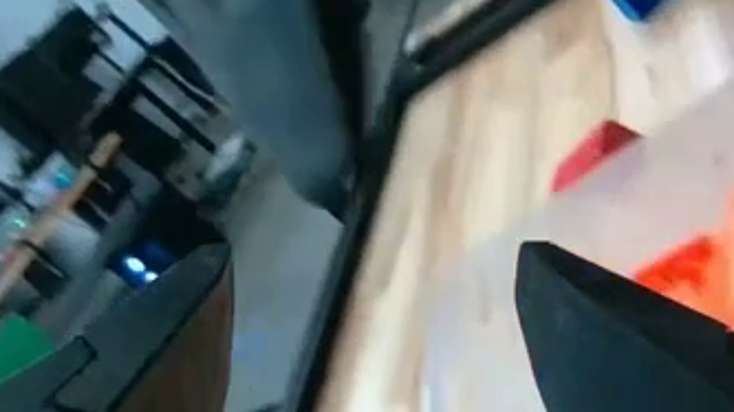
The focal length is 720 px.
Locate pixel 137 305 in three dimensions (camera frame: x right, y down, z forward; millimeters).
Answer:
(-27, 11, 82)

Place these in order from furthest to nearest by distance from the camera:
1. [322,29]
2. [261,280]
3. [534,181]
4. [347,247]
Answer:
[261,280]
[347,247]
[534,181]
[322,29]

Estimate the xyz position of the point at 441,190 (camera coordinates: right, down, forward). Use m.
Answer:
(0.061, -0.014, 0.611)

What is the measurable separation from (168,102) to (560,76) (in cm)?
436.2

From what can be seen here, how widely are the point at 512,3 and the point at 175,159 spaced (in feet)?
13.356

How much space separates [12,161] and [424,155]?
3994mm

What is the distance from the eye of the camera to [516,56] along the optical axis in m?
0.673

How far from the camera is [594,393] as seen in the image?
0.088 metres

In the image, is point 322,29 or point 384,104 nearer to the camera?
point 322,29

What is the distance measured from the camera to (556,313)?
96 millimetres

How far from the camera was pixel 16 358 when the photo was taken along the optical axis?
3.212 metres

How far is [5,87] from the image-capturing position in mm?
3730

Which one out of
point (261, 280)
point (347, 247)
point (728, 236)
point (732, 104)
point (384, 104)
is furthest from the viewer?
point (261, 280)

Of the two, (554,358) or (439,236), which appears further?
(439,236)

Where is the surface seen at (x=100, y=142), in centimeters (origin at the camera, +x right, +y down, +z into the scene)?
(-149.1, -35.6, 385.7)

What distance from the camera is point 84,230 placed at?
147.64 inches

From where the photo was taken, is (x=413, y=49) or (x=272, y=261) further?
(x=272, y=261)

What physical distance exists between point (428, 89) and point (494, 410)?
1.502ft

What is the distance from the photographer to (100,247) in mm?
3697

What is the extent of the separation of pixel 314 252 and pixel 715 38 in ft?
8.867

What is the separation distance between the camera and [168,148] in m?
4.467

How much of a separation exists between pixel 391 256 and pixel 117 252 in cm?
336.0

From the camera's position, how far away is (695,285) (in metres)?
0.316
